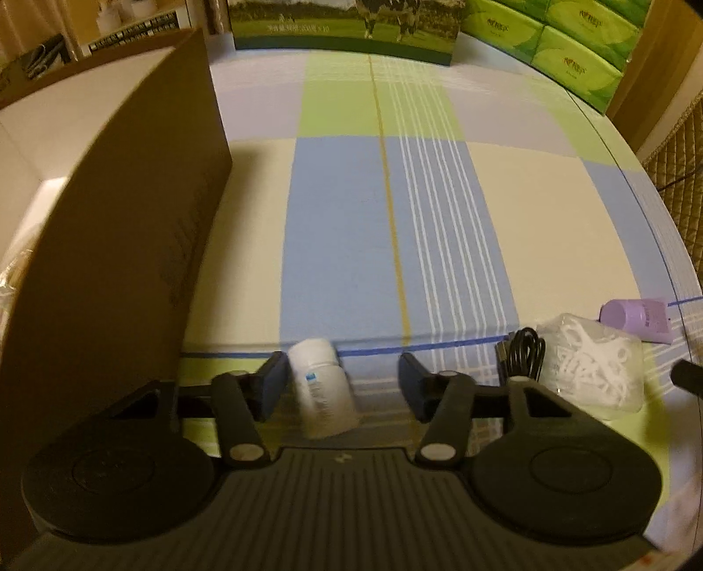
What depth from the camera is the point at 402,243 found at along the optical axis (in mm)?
207

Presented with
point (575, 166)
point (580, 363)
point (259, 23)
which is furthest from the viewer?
point (259, 23)

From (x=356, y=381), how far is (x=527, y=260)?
145 mm

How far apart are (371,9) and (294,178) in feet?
0.783

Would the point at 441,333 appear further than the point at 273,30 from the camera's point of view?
No

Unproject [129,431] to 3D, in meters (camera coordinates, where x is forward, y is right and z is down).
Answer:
(0.058, -0.050, 0.036)

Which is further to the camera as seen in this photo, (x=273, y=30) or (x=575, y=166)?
(x=273, y=30)

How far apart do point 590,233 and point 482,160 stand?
0.116 metres

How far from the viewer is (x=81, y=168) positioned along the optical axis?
76 mm

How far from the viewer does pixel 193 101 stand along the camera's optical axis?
0.147 metres

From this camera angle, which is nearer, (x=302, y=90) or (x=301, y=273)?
(x=301, y=273)

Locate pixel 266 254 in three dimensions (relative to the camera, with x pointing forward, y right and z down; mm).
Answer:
(199, -48, -16)

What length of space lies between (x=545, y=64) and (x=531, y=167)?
261 millimetres

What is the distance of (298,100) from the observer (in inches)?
10.73

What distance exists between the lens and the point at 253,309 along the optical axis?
183mm

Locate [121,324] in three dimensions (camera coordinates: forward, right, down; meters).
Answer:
(0.110, -0.090, 0.018)

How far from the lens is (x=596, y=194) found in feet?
0.796

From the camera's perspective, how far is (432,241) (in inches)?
8.20

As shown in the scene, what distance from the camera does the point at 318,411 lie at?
134 mm

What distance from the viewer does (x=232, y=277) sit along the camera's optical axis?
0.192m

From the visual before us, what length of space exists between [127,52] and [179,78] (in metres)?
0.069

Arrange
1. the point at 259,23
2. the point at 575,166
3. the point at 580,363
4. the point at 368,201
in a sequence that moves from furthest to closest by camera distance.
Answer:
the point at 259,23 → the point at 575,166 → the point at 368,201 → the point at 580,363

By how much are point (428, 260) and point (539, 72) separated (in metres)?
0.413
